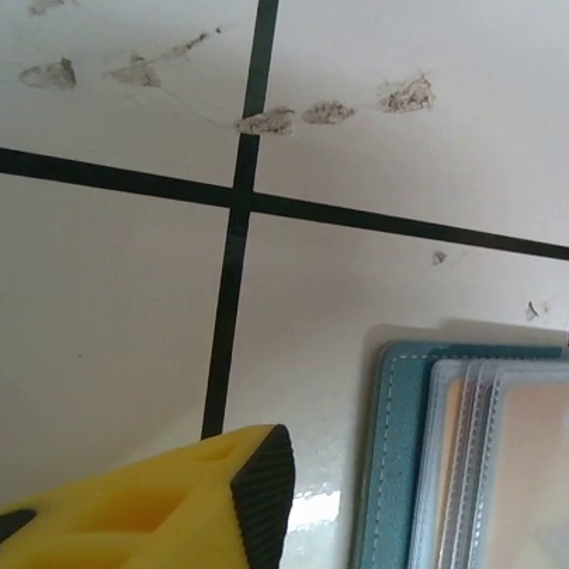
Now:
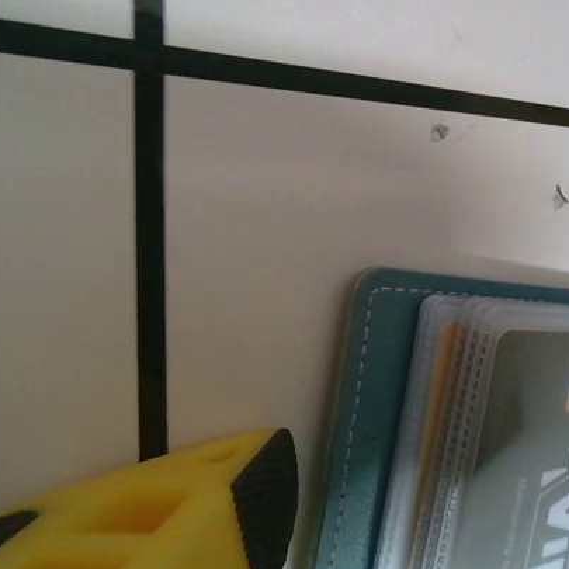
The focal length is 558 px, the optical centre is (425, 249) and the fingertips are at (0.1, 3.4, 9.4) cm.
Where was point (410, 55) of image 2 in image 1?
[421, 201]
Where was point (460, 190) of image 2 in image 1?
[453, 301]
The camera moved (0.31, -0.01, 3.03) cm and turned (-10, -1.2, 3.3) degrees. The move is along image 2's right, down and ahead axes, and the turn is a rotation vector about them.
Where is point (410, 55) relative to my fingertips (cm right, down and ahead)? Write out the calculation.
Match in image 1: (421, 201)
Lens distortion: small
With the camera's turn undone = (421, 201) rotated by (10, 1.2, -3.3) degrees = (427, 100)
Parallax in y = 100 - 55 = 45 px
Pixels from centre = 100 - 249 = -149 px
Depth = (focal length · move down - pixels from centre · move ahead) / parallax = (558 · (-0.01) - (-149) · 3.03) / 45 = (-5.58 - (-451.47)) / 45 = 445.89 / 45 = 9.9 cm
Right of the camera = (x - centre x) · depth / focal length = (410 - 425) · 9.9 / 558 = -0.3 cm
Down from the camera = (y - centre y) · depth / focal length = (55 - 249) · 9.9 / 558 = -3.4 cm
Offset = (right, down, depth) - fingertips = (-0.3, -3.4, 9.9) - (0.1, 3.4, 9.4) = (-0.4, -6.8, 0.5) cm
Between the fingers? no
